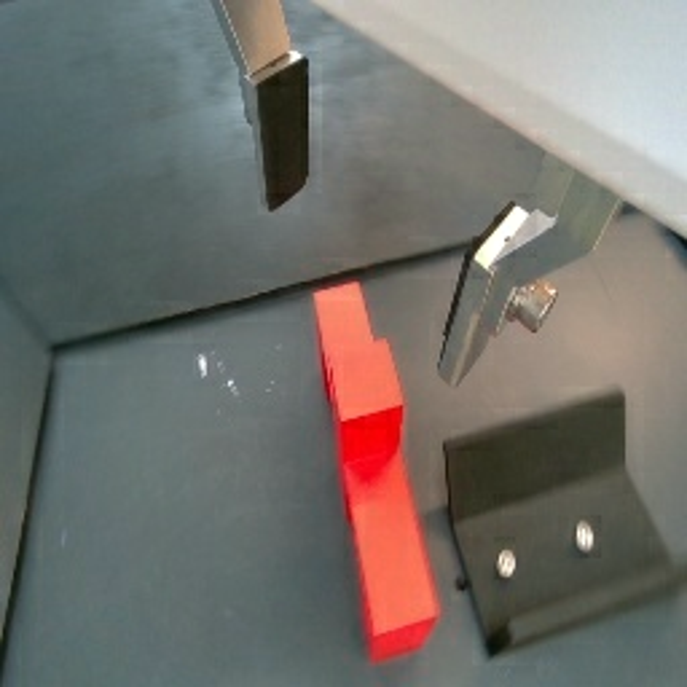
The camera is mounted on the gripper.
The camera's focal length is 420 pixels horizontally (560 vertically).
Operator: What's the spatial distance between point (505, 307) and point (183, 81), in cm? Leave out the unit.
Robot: 31.1
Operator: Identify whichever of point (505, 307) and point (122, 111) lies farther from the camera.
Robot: point (122, 111)
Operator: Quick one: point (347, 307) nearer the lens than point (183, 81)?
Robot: yes
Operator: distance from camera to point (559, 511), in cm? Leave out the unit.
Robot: 26.3
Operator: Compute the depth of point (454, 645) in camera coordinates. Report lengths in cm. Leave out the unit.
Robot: 23.8
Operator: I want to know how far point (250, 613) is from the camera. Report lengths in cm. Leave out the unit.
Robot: 25.1
